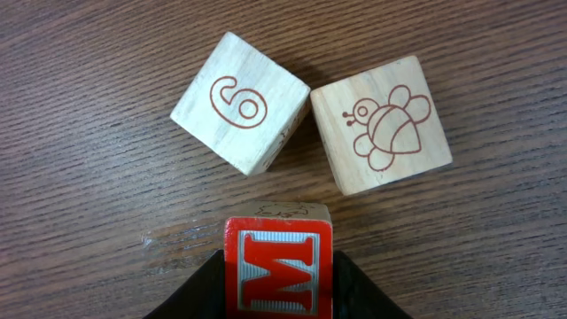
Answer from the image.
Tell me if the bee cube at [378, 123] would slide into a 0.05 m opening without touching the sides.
yes
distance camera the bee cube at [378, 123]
0.076 m
